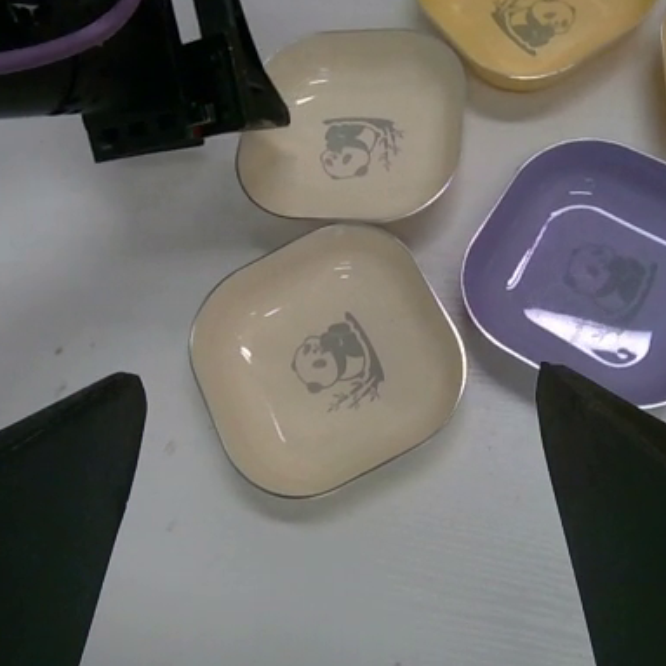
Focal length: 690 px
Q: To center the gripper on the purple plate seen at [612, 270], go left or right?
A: Pretty sure it's right.
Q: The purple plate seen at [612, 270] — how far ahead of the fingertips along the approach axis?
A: 0.189 metres in the pointing direction.
